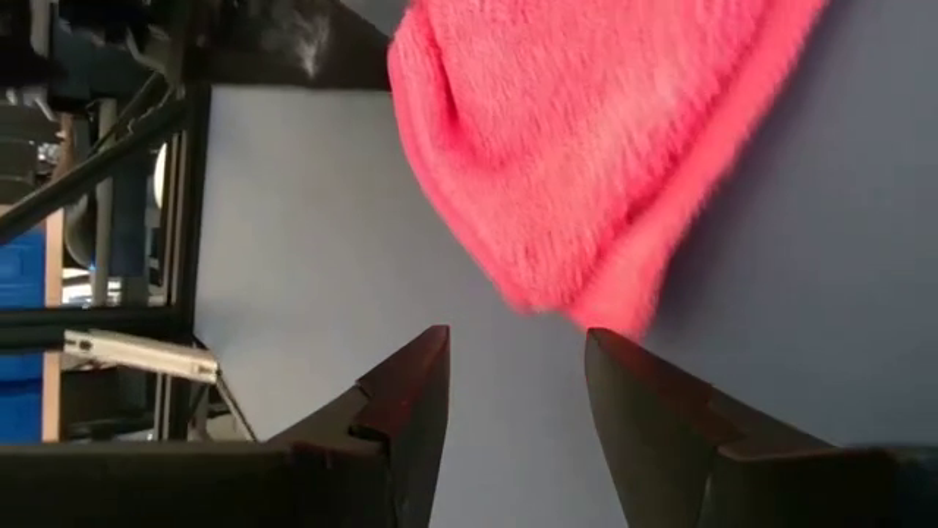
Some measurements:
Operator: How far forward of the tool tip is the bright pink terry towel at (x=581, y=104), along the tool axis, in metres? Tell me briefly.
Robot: 0.032 metres from the fingertips.
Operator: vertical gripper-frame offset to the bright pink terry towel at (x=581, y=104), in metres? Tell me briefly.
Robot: 0.052 metres up in the wrist view.
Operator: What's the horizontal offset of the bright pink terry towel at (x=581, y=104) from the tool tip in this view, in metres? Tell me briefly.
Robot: From here, 0.018 metres right.
